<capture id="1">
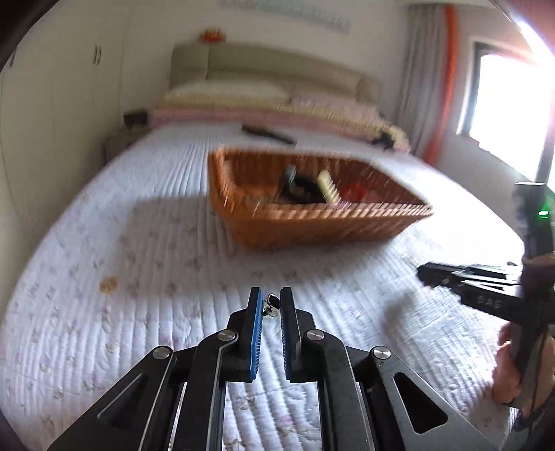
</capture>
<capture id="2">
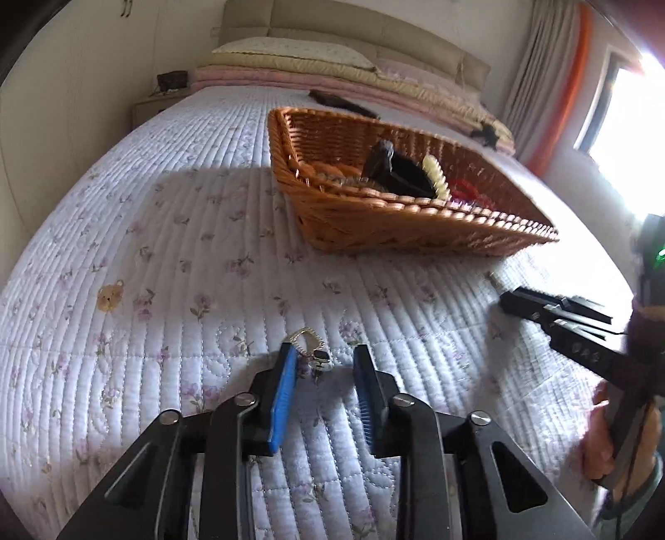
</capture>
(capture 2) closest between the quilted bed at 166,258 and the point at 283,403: The point at 283,403.
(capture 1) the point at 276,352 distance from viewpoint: 13.5 centimetres.
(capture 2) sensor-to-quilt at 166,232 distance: 15.6 centimetres.
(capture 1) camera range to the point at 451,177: 142.3 centimetres.
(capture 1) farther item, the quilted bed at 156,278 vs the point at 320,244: The point at 320,244.
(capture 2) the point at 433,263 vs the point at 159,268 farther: The point at 433,263.
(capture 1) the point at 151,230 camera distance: 21.6 centimetres.
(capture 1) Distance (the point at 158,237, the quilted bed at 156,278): 5.9 centimetres.
